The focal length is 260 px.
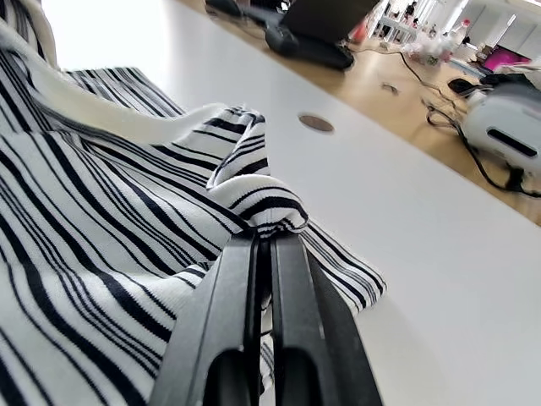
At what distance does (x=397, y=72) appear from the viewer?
803 millimetres

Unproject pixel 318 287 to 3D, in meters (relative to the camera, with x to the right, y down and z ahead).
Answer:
(0.012, 0.017, 0.065)

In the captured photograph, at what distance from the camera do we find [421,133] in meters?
0.46

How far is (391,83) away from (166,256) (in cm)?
77.3

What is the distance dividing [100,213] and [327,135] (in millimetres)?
285

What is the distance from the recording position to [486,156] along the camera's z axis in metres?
0.46

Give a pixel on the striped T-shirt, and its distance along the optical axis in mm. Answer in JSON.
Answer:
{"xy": [101, 220], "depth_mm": 132}

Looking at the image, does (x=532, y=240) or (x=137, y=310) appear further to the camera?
(x=532, y=240)

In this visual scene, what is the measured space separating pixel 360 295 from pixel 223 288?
12.3 cm

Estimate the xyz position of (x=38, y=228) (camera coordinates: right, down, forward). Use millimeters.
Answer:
(-114, 5, 126)

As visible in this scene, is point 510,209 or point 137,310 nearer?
point 137,310

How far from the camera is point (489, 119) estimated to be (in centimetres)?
42.3

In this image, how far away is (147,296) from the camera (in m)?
0.10

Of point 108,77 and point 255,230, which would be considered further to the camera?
point 108,77

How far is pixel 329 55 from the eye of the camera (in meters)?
0.58

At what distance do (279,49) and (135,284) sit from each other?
582mm

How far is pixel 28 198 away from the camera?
0.439ft

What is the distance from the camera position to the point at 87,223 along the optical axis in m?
0.13
